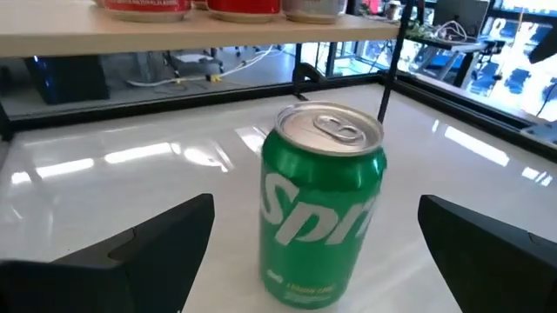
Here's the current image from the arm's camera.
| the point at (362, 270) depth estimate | 21.6 cm |
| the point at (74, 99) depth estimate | 224.0 cm |
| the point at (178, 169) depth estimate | 30.7 cm |
